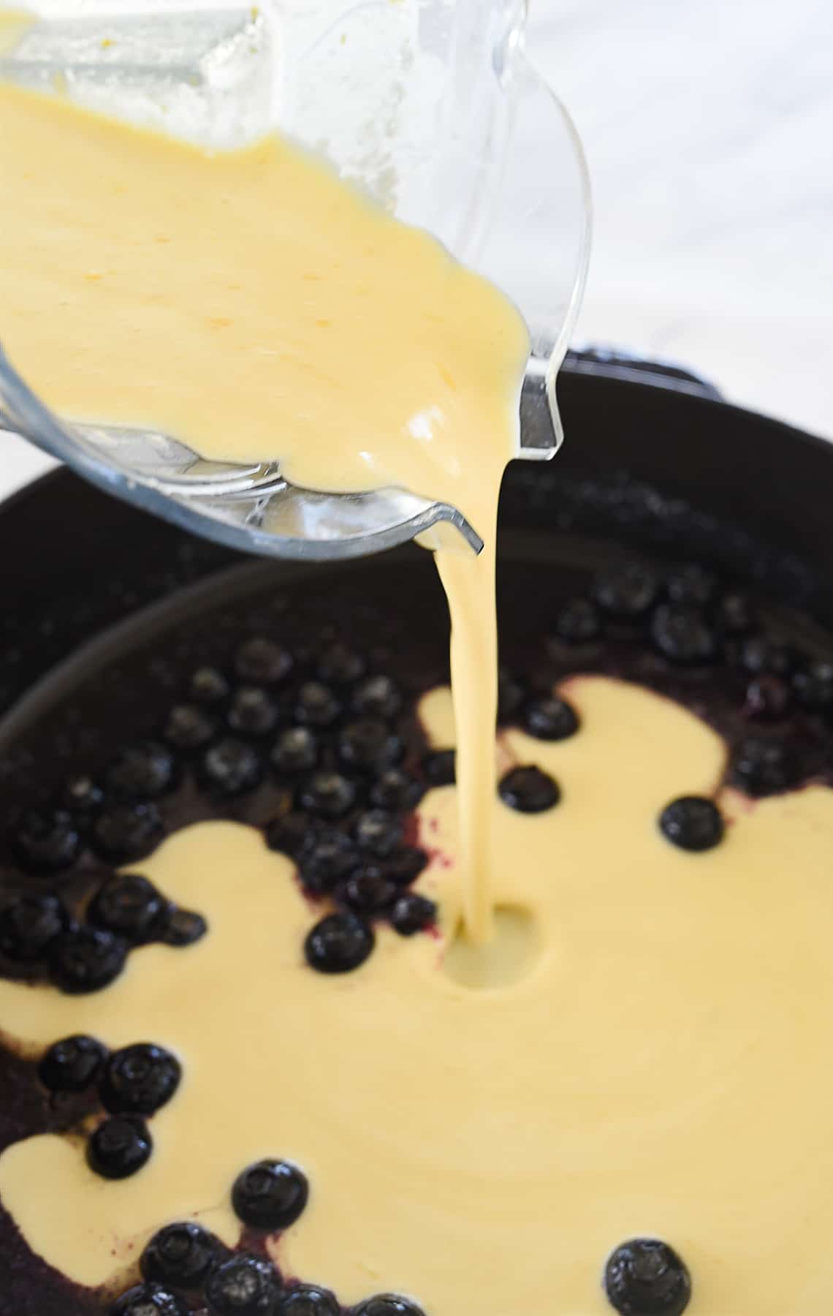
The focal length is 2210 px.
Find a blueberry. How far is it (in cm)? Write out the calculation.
Position in the image: (182, 1256)
Opposite edges: (141, 1265), (223, 1246)
Size in the image = √((223 − 141)² + (1265 − 1246)²) = 84 px
Real size ≈ 1.4 cm
Depth = focal length × real size ÷ size in the image = 2210 × 1.4 ÷ 84 = 36.8 cm
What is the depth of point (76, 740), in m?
0.452
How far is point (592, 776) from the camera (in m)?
0.438
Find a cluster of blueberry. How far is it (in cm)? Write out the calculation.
Position in the image: (118, 1095)
Opposite edges: (85, 1036), (146, 1162)
Size in the image = √((146 − 85)² + (1162 − 1036)²) = 140 px
Real size ≈ 2.5 cm
Depth = focal length × real size ÷ size in the image = 2210 × 2.5 ÷ 140 = 39.5 cm
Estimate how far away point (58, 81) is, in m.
0.345
